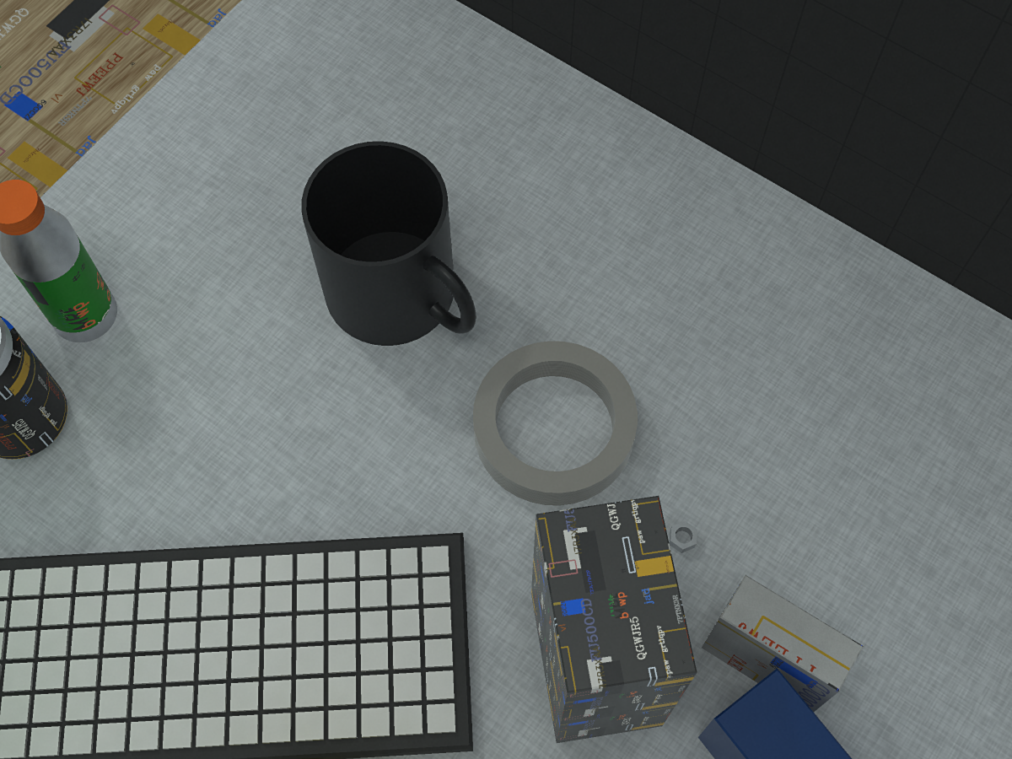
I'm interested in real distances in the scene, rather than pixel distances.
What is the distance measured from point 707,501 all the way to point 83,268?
16.48 inches

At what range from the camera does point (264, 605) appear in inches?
30.55

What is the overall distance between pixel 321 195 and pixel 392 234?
0.300 feet

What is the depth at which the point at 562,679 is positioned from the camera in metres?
0.635

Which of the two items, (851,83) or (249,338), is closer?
(851,83)

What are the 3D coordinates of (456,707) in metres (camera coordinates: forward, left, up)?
(0.751, 0.029, -0.191)

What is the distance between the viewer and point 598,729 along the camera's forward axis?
0.731 metres

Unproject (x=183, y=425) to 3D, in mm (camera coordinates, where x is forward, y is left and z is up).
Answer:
(839, 210, -30)

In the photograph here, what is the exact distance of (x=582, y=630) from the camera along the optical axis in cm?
62.6

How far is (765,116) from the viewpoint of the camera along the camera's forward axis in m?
0.863

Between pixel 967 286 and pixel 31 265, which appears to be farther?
pixel 967 286

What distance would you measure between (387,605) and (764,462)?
257 millimetres

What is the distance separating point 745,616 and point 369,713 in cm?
22.3

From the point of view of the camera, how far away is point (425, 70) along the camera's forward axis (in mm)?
956

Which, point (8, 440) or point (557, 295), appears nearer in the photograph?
point (8, 440)

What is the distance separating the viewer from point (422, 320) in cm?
84.5

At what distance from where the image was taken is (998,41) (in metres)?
0.692
